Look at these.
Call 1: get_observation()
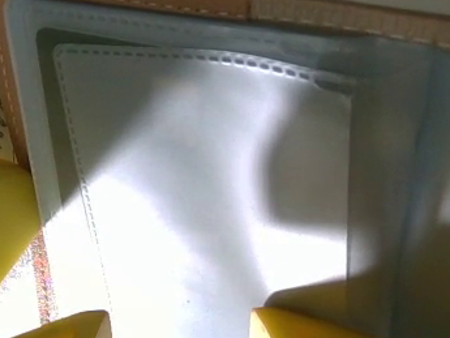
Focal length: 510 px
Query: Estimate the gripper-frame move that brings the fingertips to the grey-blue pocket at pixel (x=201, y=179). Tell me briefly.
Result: Roughly 0.1in right, 1.1in up and 0.3in forward.
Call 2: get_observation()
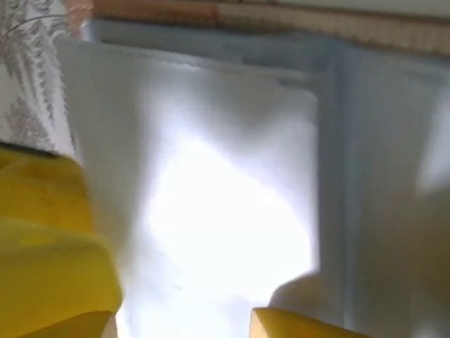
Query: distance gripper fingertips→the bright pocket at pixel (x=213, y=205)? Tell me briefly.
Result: 0.9in away.
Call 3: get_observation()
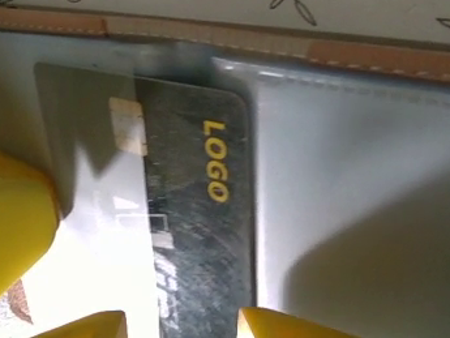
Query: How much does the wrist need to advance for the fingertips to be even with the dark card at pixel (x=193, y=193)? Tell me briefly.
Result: Looks like 0.8in.
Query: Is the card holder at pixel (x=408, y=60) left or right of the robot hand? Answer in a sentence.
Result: For the card holder at pixel (x=408, y=60), it's right.
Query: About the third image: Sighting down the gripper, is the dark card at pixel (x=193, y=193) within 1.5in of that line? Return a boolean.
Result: true
